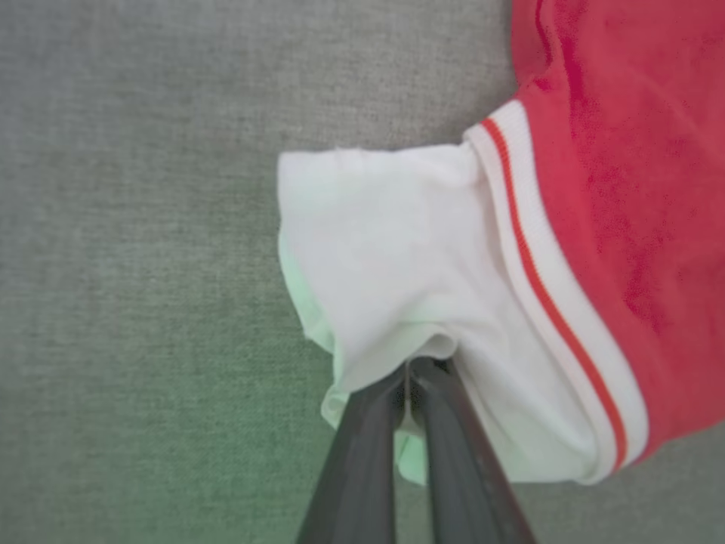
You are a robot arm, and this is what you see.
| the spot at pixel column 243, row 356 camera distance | 104 millimeters |
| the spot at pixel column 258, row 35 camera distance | 102 millimeters |
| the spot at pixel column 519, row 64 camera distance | 104 millimeters |
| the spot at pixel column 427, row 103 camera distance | 104 millimeters |
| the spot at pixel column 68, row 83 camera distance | 100 millimeters |
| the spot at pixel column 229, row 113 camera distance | 102 millimeters |
